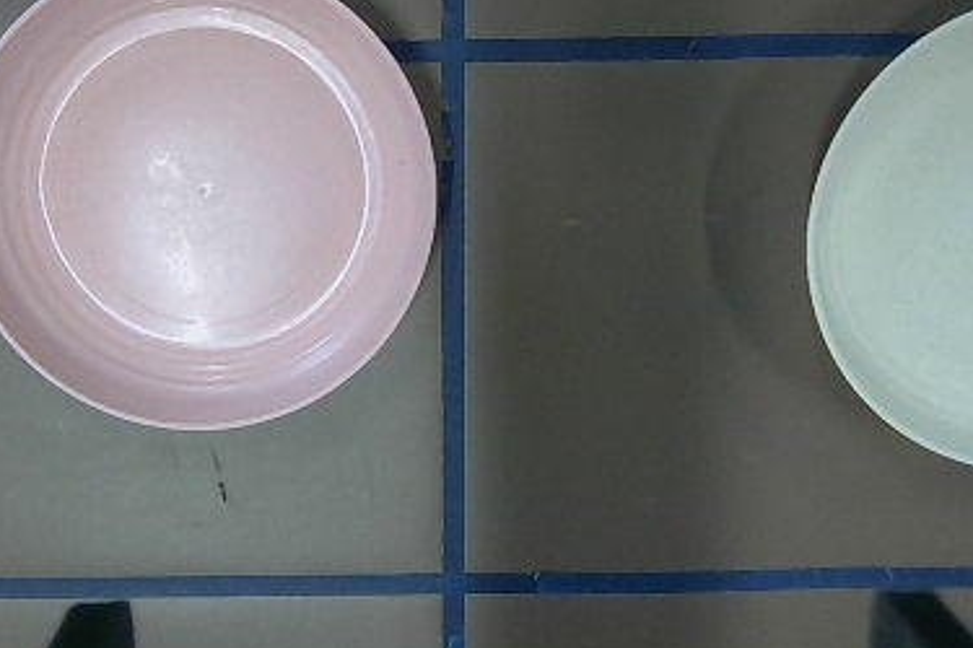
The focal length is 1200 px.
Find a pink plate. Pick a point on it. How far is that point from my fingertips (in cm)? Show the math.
Where the fingertips would meet: at (494, 622), depth ≈ 16.0 cm
Pink plate: at (195, 162), depth ≈ 52.0 cm
Forward = object depth - fingertip depth = 52.0 - 16.0 = 36.0 cm
Right of the fingertips ≈ -10.1 cm
Down from the fingertips ≈ -7.0 cm
Total distance = sqrt(forward^2 + right^2 + down^2) = sqrt(36.0^2 + (-10.1)^2 + (-7.0)^2) = 38.0 cm
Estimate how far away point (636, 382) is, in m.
0.534
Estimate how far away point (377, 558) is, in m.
0.547
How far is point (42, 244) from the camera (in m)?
0.522
